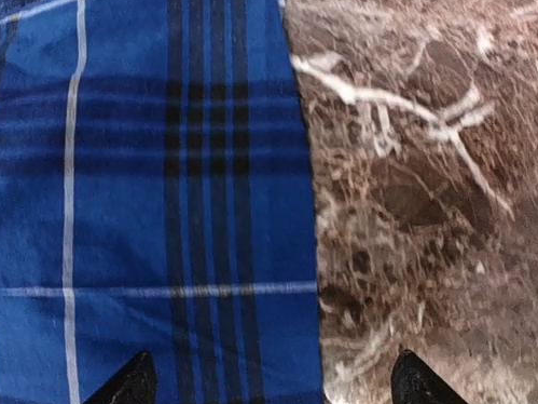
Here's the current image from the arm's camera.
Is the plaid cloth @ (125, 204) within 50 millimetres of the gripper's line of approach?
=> No.
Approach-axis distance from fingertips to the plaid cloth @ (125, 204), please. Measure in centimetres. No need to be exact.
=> 5 centimetres or so.
